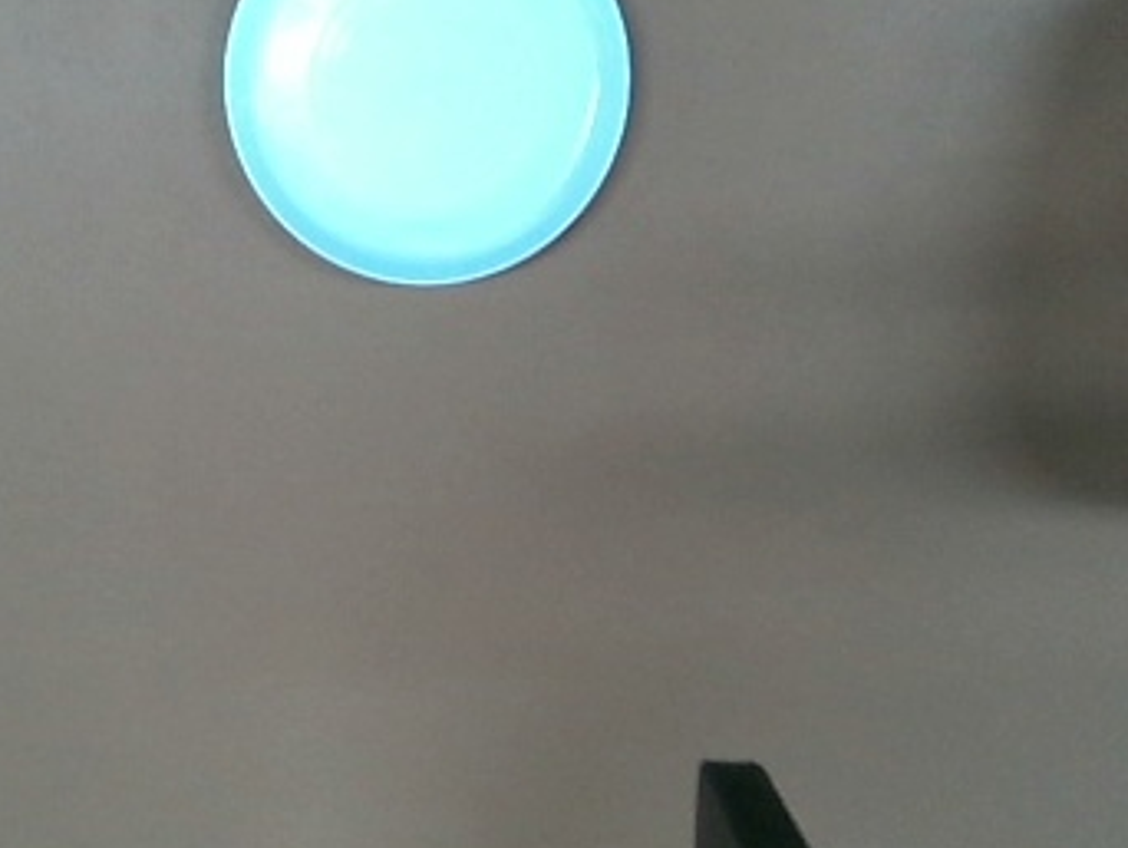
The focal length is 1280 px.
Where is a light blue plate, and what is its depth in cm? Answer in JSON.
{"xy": [430, 54], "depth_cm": 59.4}
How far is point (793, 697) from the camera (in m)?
0.645
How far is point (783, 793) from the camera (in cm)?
65.5
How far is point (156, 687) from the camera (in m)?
0.664
